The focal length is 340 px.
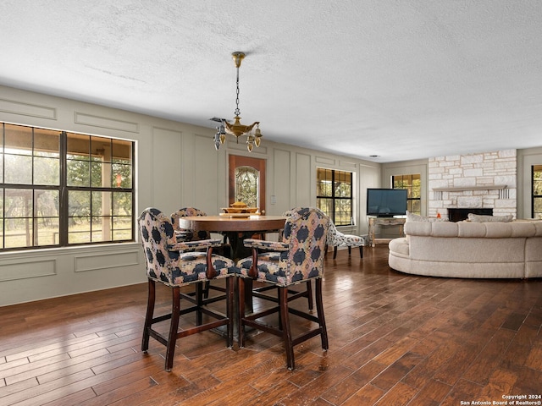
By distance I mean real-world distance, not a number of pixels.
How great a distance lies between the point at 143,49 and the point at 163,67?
0.37 m

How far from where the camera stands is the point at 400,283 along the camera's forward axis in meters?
4.61

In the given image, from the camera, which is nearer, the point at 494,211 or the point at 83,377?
the point at 83,377

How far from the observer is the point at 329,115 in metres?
4.83

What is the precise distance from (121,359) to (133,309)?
3.90 feet

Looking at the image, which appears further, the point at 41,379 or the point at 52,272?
the point at 52,272

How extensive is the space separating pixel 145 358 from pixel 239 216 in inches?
49.4

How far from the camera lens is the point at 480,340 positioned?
104 inches

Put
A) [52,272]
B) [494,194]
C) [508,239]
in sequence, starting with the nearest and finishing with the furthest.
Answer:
[52,272]
[508,239]
[494,194]

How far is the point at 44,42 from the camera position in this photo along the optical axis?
2662mm

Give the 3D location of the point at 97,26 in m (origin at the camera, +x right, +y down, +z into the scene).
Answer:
(-1.23, -1.26, 2.42)

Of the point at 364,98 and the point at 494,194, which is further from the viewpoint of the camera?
the point at 494,194

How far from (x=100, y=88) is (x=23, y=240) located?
6.37 feet

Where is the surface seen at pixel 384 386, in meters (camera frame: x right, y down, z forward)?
(0.66, 1.07, 1.98)

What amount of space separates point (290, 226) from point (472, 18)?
1877mm

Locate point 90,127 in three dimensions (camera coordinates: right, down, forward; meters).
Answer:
(-2.27, -0.95, 4.28)

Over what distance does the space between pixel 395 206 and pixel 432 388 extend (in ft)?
23.9

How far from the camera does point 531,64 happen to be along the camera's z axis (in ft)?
10.0

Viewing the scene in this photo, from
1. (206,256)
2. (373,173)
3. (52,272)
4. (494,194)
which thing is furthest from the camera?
(373,173)

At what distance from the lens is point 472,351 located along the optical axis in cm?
244

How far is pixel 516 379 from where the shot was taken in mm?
2045

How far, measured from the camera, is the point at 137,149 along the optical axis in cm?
470

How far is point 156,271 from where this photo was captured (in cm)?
238
